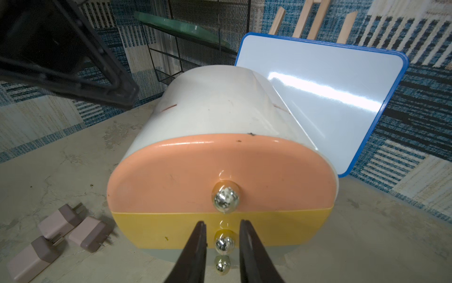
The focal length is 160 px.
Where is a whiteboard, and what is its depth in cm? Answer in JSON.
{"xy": [335, 83], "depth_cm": 29.4}
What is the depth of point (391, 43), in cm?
29.5
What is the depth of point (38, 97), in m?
0.46
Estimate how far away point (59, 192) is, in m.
0.36
